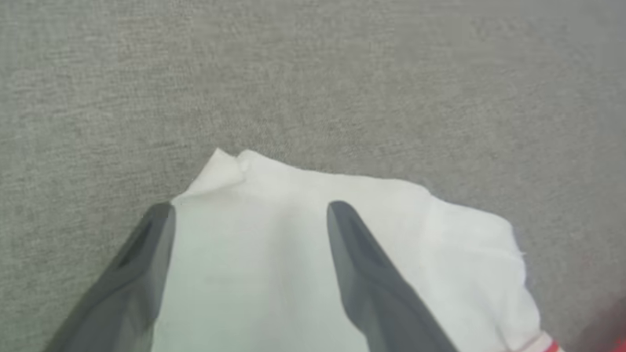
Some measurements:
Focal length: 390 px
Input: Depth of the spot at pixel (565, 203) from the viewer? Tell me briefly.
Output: Roughly 19.6 centimetres from the viewpoint.
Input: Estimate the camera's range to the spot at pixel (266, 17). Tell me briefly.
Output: Close to 18.4 centimetres.
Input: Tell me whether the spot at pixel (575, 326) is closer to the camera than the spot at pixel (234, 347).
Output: no
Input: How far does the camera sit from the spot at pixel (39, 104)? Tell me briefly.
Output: The depth is 13.5 centimetres.
